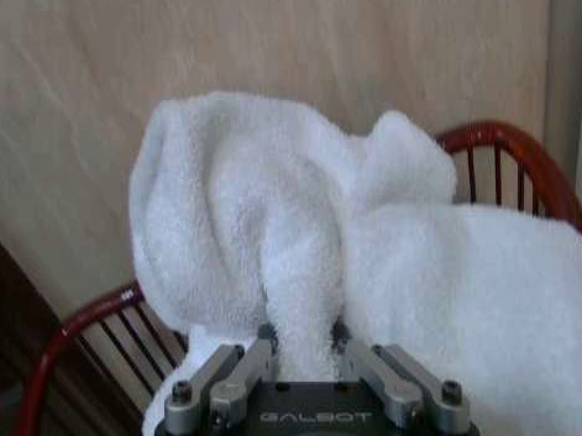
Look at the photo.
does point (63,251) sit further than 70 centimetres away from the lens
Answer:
No.
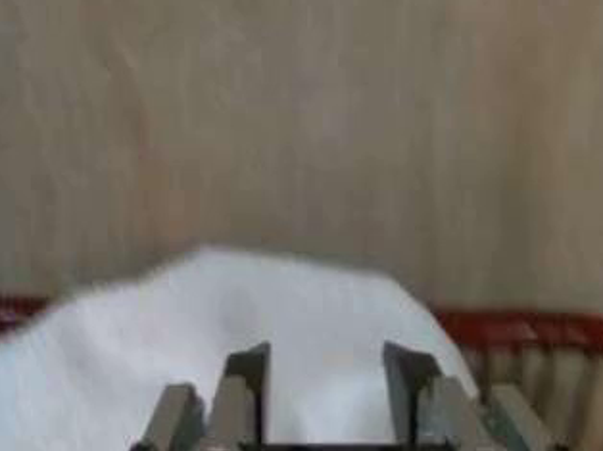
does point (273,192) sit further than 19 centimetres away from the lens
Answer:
Yes.
